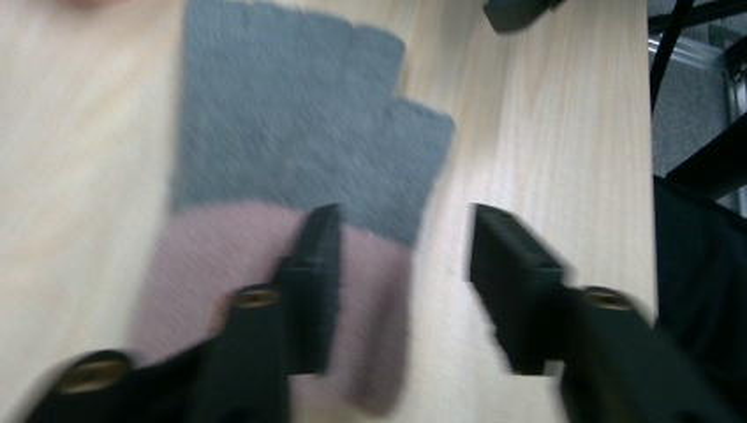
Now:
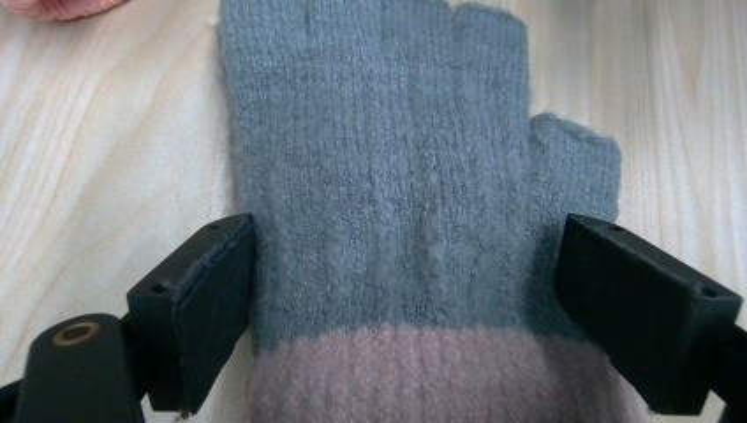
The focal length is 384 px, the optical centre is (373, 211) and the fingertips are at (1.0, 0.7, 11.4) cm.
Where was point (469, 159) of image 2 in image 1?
[333, 116]
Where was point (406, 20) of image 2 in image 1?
[315, 31]
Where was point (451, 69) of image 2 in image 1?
[340, 64]
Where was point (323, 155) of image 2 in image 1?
[239, 106]
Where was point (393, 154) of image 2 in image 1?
[283, 110]
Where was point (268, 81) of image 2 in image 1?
[212, 56]
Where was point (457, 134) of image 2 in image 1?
[330, 101]
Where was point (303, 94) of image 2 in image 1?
[235, 67]
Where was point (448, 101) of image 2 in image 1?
[332, 82]
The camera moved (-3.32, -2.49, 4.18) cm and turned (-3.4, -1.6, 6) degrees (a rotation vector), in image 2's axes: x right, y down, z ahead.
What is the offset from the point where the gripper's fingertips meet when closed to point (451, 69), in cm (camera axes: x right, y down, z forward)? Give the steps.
In image 1: (340, 64)
Lens distortion: small
Corrected for the turn = (340, 64) rotated by (3.4, 1.6, -6) degrees = (333, 42)
Parallax in x = 333 - 451 = -118 px
Pixels from centre = 333 - 373 = -40 px
Depth = (focal length · move right - pixels from centre · move ahead) / parallax = (384 · (-3.32) - (-40) · 4.18) / (-118) = (-1274.88 - (-167.2)) / (-118) = -1107.68 / (-118) = 9.4 cm
Right of the camera = (x - centre x) · depth / focal length = (451 - 373) · 9.4 / 384 = 1.9 cm
Down from the camera = (y - centre y) · depth / focal length = (69 - 211) · 9.4 / 384 = -3.5 cm
From the fingertips = (right, down, depth) - fingertips = (1.9, -3.5, 9.4) - (1.0, 0.7, 11.4) = (0.9, -4.2, -2.0) cm
Between the fingers? no
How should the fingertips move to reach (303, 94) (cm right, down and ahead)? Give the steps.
In image 1: (235, 67)
Lens distortion: small
Corrected for the turn = (235, 67) rotated by (3.4, 1.6, -6) degrees = (228, 57)
Parallax in x = 228 - 303 = -75 px
Pixels from centre = 228 - 373 = -145 px
Depth = (focal length · move right - pixels from centre · move ahead) / parallax = (384 · (-3.32) - (-145) · 4.18) / (-75) = (-1274.88 - (-606.1)) / (-75) = -668.78 / (-75) = 8.9 cm
Right of the camera = (x - centre x) · depth / focal length = (303 - 373) · 8.9 / 384 = -1.6 cm
Down from the camera = (y - centre y) · depth / focal length = (94 - 211) · 8.9 / 384 = -2.7 cm
From the fingertips = (right, down, depth) - fingertips = (-1.6, -2.7, 8.9) - (1.0, 0.7, 11.4) = (-2.6, -3.4, -2.5) cm
Between the fingers? no
